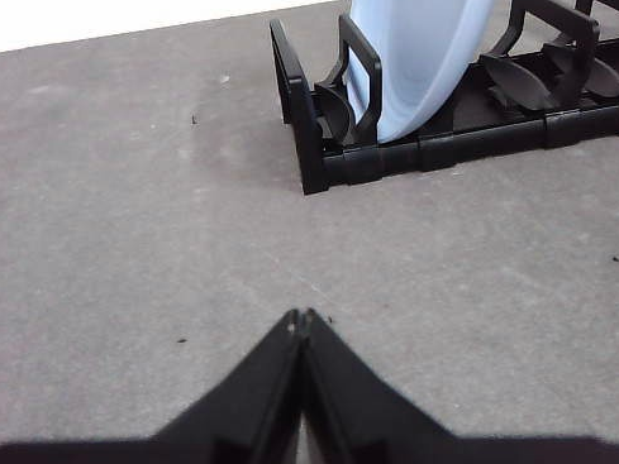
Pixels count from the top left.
Is the surface at <513, 62> nearer the camera than the surface at <67, 3>, or is it the reverse? Format: JSON
Answer:
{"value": "surface at <513, 62>"}
Which of these is closer to the viewer: the surface at <423, 196> or the surface at <560, 338>? Format: JSON
Answer:
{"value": "surface at <560, 338>"}
Is the surface at <434, 54> out past 20 cm from the camera? Format: JSON
Answer:
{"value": true}
From the camera's viewpoint, is the surface at <208, 185> closer in than the surface at <285, 310>? Format: JSON
Answer:
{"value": false}
